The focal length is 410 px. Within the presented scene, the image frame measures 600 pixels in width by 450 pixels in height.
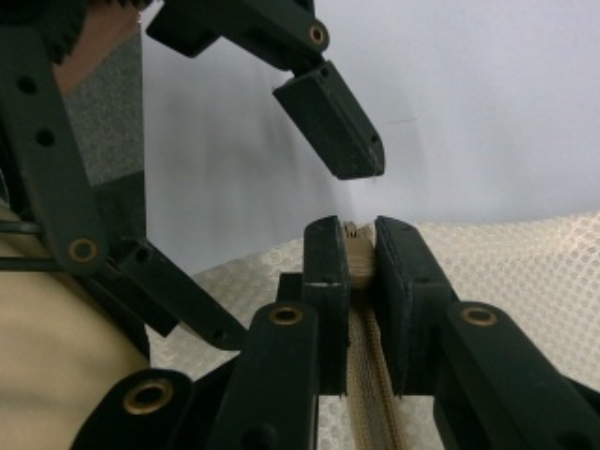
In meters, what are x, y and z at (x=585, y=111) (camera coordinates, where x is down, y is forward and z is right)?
(-0.050, 0.173, 0.127)

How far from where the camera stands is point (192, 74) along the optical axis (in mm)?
201

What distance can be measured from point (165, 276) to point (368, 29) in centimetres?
15.9

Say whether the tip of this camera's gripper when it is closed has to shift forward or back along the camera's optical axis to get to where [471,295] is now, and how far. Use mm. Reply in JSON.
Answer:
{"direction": "forward", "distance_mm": 34}

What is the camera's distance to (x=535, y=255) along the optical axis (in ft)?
0.479

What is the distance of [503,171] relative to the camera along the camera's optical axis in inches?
6.59

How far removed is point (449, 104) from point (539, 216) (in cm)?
6.3

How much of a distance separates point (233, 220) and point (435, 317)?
0.380ft

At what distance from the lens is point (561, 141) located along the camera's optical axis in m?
0.169

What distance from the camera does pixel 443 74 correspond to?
187mm

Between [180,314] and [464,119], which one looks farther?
[464,119]

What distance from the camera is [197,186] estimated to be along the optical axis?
0.589ft

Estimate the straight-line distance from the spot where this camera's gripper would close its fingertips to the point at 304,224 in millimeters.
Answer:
59

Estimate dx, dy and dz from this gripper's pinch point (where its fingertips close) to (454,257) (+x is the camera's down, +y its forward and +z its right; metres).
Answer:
(0.006, 0.034, 0.042)

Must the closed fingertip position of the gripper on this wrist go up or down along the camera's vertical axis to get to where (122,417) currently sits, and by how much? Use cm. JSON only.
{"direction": "down", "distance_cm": 1.8}

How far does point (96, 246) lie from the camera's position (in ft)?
0.313

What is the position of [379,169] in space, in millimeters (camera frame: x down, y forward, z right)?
(-18, 135, 27)

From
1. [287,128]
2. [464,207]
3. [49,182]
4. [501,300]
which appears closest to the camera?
[49,182]

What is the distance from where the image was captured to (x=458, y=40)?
0.193m

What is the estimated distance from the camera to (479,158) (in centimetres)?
17.0

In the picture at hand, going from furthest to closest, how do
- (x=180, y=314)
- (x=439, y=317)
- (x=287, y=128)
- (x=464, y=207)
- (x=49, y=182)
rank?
(x=287, y=128), (x=464, y=207), (x=180, y=314), (x=49, y=182), (x=439, y=317)

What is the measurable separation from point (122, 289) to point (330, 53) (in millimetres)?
146

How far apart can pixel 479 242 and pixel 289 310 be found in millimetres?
103

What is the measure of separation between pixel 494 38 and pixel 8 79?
0.196 metres

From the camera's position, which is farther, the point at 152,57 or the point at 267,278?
the point at 152,57

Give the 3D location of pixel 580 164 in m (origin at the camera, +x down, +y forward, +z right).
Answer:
(-0.026, 0.165, 0.118)

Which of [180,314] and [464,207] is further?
[464,207]
